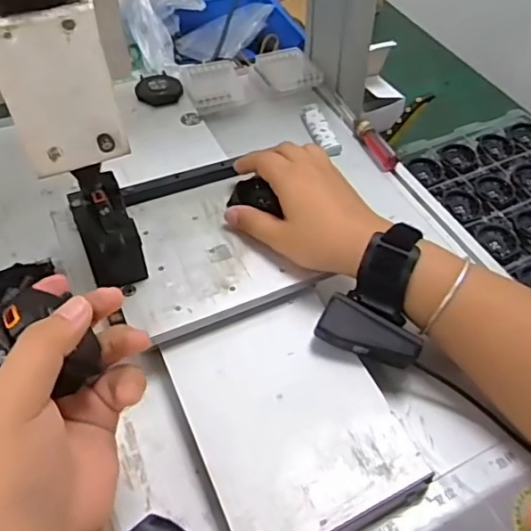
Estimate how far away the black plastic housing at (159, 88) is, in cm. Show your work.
Endpoints: (134, 90), (183, 90)
Actual size: about 5.3 cm
Apparent size = 183 - 134 = 49 px
Focal length: about 550 px
Depth = focal length * actual size / apparent size = 550 * 5.3 / 49 = 59.5 cm
